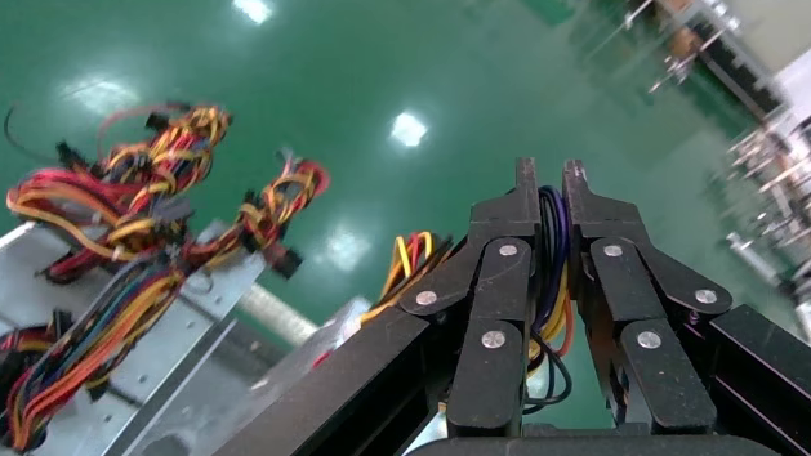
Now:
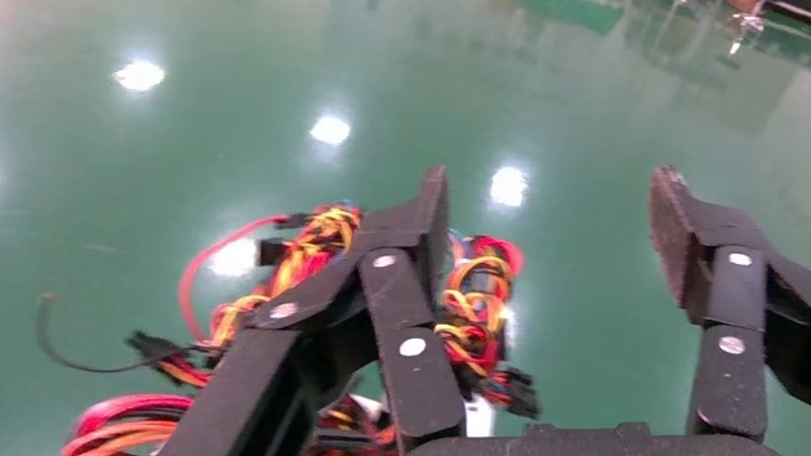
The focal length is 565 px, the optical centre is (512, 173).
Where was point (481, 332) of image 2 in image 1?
[273, 220]
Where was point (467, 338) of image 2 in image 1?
[261, 220]
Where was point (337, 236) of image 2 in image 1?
[206, 127]
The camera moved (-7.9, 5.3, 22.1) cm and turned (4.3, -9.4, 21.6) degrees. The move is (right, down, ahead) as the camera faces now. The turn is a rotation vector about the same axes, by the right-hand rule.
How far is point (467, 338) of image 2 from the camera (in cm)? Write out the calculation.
In image 1: (261, 220)
Lens distortion: small
With the camera's turn undone = (261, 220) rotated by (-4.3, 9.4, -21.6) degrees = (401, 328)
Parallax in x = 401 - 467 = -66 px
Pixels from centre = 401 - 512 = -111 px
Depth = (focal length · move right - pixels from centre · move ahead) / parallax = (565 · (-7.9) - (-111) · 22.1) / (-66) = (-4463.5 - (-2453.1)) / (-66) = -2010.4 / (-66) = 30.5 cm
